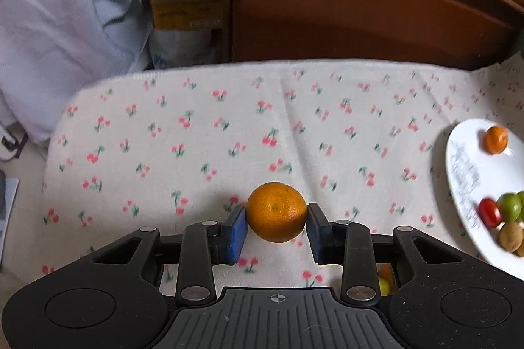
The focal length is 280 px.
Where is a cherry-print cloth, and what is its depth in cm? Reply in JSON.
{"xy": [165, 150], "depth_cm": 22.2}
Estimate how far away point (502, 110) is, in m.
0.324
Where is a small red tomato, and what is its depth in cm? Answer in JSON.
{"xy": [489, 213], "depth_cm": 20.2}
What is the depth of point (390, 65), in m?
0.335
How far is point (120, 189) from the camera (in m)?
0.193
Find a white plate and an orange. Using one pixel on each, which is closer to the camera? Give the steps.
White plate: at (477, 174), depth ≈ 24.7 cm
Orange: at (277, 210), depth ≈ 13.7 cm
Compare the depths: 13.7 < 24.7
Closer to the camera: orange
